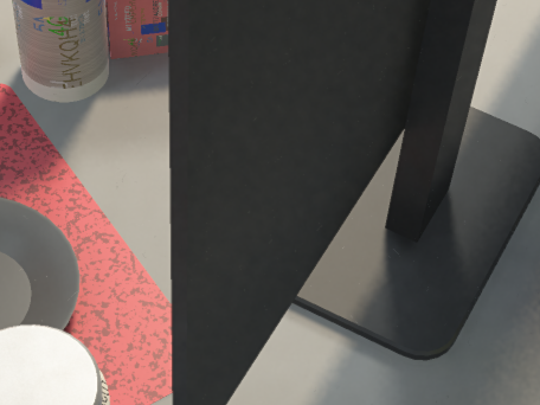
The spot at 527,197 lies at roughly 961 millimetres from the camera.
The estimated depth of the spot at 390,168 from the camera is 971 millimetres.
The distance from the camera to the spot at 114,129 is 992 millimetres.
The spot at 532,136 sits 996 millimetres from the camera.
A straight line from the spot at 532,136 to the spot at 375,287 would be 185 millimetres long.
